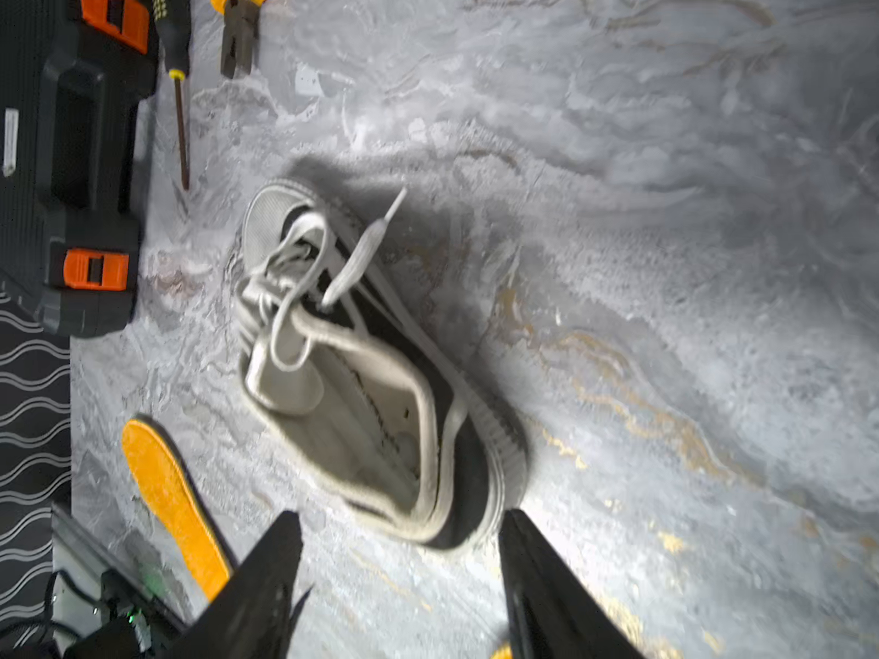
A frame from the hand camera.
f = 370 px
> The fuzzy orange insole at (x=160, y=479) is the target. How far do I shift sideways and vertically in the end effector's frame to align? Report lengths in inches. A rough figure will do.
left 10 in, down 9 in
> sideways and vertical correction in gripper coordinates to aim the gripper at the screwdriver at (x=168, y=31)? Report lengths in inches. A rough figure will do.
left 9 in, up 6 in
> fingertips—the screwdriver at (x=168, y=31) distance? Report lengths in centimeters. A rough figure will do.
approximately 44 cm
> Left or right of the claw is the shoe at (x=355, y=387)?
left
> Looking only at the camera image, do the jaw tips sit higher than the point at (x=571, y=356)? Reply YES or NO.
NO
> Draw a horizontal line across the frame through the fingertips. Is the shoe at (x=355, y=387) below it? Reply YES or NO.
NO
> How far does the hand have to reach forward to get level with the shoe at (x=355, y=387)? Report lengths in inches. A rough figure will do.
approximately 5 in
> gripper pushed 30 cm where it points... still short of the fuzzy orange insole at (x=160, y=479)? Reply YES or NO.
NO
